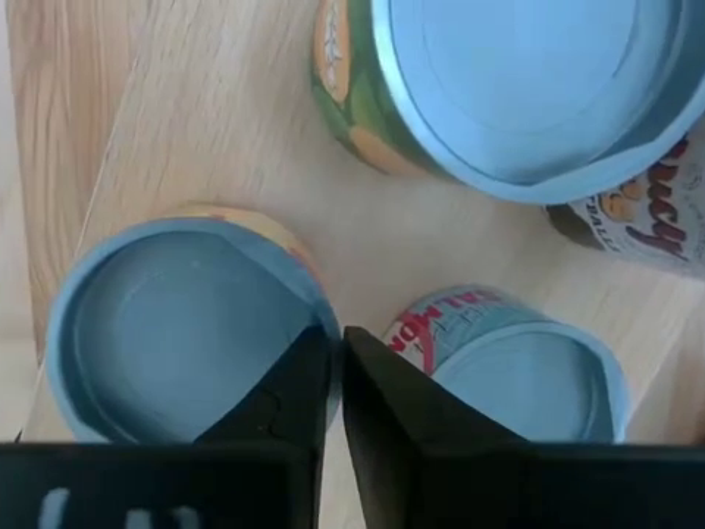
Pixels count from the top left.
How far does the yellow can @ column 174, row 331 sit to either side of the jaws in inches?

Left 1.5 in

